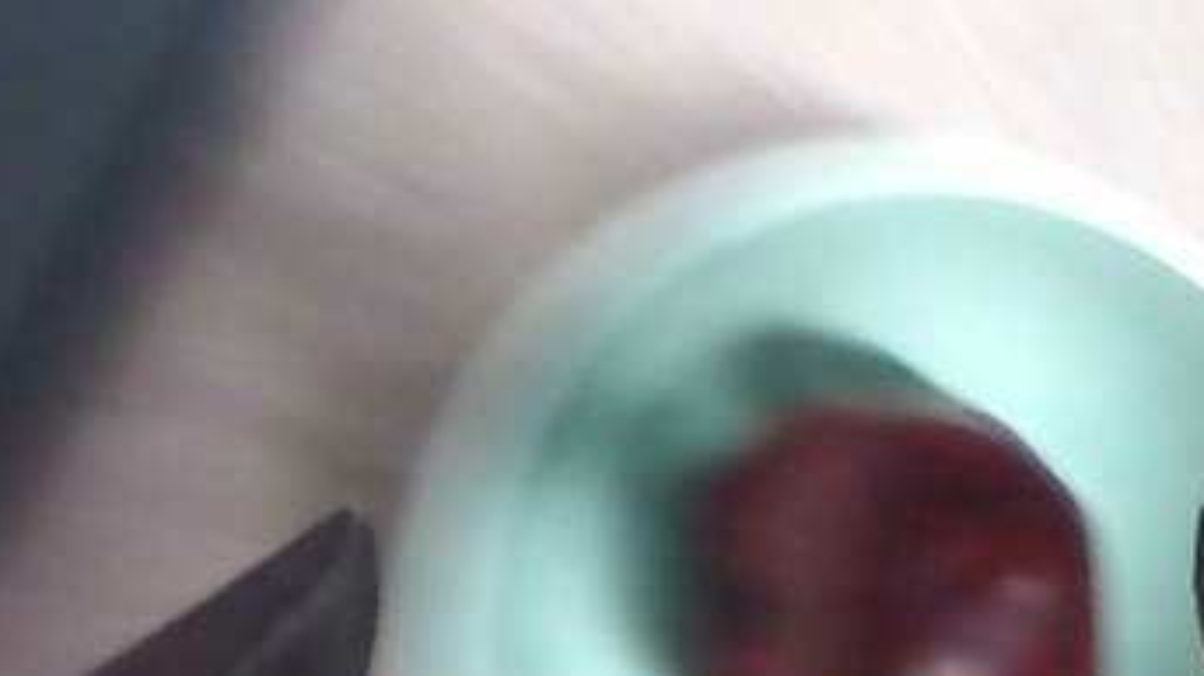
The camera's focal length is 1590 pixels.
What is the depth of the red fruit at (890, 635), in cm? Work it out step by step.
True span ≈ 5.3 cm
Edge pixels: (694, 635), (1093, 635)
Span in pixels = 1093 - 694 = 399 px
Depth = focal length * true span / span in pixels = 1590 * 5.3 / 399 = 21.1 cm
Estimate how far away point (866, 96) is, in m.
0.27
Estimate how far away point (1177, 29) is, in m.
0.28
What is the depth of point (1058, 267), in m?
0.23
